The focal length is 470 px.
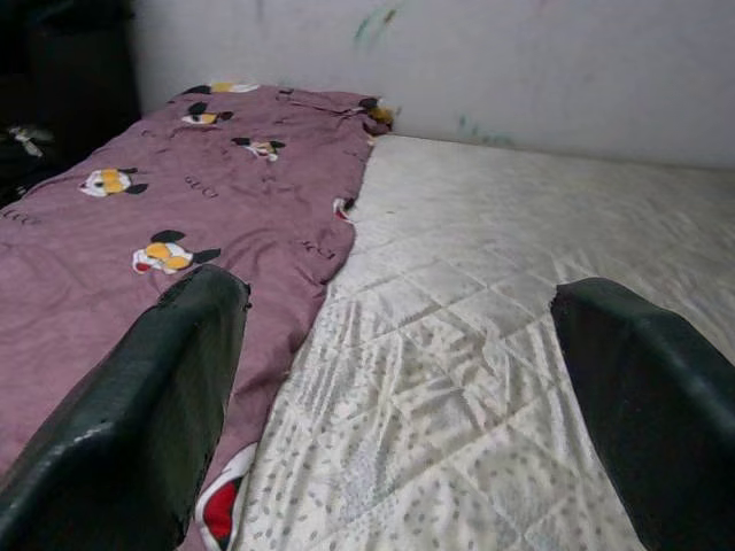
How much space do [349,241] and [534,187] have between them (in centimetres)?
52.7

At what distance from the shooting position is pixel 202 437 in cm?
7.6

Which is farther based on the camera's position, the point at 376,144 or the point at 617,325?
the point at 376,144

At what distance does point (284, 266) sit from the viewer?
28.51 inches

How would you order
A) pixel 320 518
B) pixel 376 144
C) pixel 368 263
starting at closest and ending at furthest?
pixel 320 518 < pixel 368 263 < pixel 376 144

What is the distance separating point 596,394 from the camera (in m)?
0.086

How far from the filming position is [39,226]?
794 millimetres

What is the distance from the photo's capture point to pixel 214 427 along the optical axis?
8.3 centimetres

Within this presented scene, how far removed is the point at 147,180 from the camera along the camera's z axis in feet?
3.100

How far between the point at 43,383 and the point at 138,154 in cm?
66.1

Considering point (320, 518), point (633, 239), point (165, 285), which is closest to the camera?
point (320, 518)

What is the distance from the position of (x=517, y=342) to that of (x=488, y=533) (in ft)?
0.914

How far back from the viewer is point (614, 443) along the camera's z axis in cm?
8.0

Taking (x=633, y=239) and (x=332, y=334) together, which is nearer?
(x=332, y=334)

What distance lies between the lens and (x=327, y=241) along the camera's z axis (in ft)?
2.638

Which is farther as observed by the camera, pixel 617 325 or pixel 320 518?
pixel 320 518

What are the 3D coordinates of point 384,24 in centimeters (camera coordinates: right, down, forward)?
(4.1, -64.6, 123.0)

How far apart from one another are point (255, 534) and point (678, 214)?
1.077 meters

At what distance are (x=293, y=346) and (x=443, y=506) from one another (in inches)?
9.98

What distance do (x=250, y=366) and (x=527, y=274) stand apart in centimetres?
49.0

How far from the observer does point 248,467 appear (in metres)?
0.448

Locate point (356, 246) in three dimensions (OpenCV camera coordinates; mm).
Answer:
(-21, -44, 828)

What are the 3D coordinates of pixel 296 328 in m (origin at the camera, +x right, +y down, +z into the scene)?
(-0.092, 0.075, 0.609)
